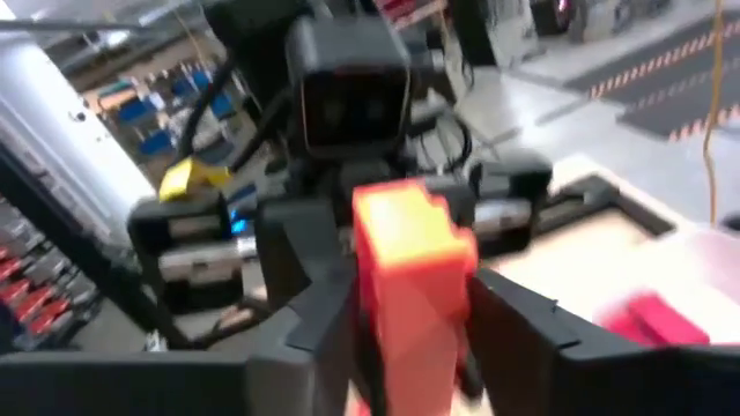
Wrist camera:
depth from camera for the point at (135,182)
390.4 cm
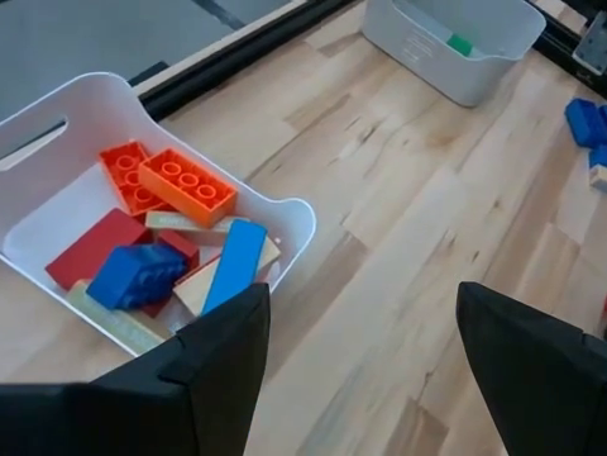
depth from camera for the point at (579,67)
58.5 cm
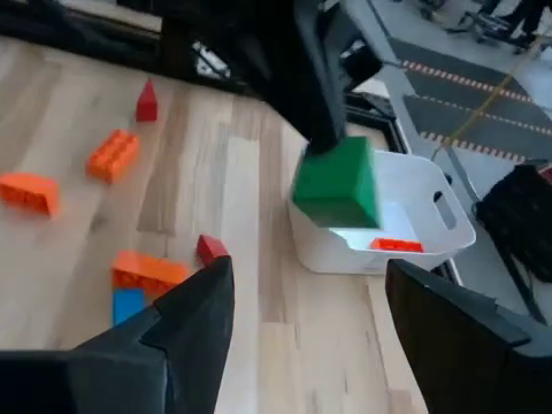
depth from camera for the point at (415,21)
409.5 cm
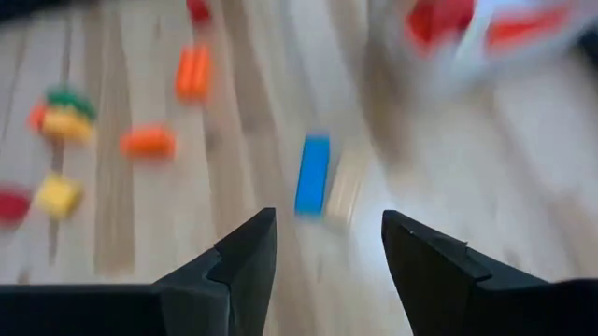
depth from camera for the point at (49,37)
44.0 cm
